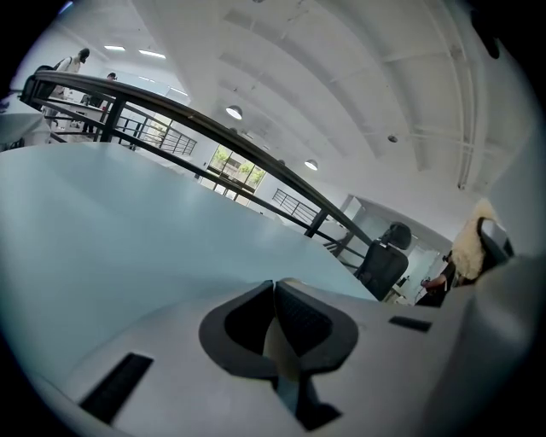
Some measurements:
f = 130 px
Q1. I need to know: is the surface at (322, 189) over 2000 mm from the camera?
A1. Yes.

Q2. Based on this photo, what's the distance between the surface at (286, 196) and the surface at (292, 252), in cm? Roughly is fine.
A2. Roughly 702 cm.

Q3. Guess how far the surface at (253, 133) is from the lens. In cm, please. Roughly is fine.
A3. Roughly 569 cm.

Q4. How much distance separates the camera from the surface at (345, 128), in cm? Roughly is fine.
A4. Roughly 313 cm.

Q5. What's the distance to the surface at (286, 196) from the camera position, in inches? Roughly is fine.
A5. Roughly 286 in.

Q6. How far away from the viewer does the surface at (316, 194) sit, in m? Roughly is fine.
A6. Roughly 0.77 m.

